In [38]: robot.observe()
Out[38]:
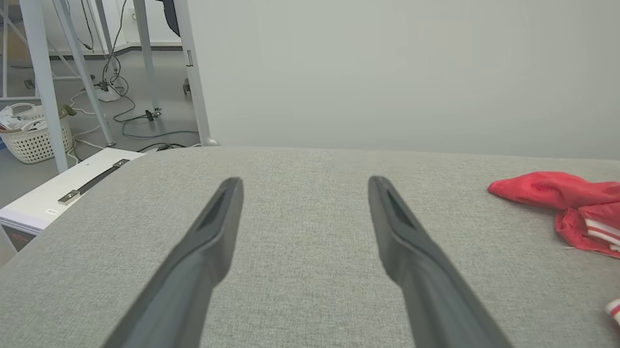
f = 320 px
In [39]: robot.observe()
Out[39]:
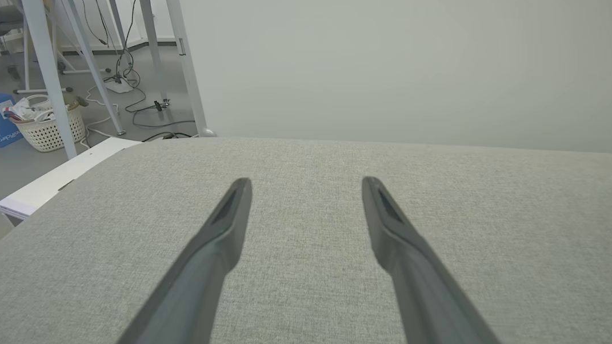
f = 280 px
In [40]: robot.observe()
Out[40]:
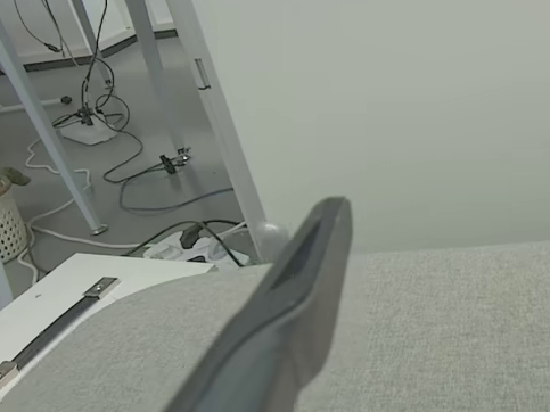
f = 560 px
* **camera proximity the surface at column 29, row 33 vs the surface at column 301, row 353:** The surface at column 301, row 353
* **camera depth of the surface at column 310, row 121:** 61.6 cm
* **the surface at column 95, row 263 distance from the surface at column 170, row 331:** 54.6 cm
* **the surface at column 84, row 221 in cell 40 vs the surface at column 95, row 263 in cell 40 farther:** The surface at column 84, row 221 in cell 40
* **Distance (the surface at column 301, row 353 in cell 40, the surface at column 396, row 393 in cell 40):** 21.8 cm
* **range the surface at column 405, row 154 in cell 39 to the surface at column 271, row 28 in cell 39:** 36.3 cm
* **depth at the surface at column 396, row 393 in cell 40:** 27.8 cm
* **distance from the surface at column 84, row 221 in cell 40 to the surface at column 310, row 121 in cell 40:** 97.5 cm
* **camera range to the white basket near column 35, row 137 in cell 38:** 110.5 cm
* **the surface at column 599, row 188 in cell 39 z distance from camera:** 29.8 cm
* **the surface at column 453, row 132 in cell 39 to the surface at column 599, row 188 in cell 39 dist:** 32.0 cm
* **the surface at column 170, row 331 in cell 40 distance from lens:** 39.9 cm
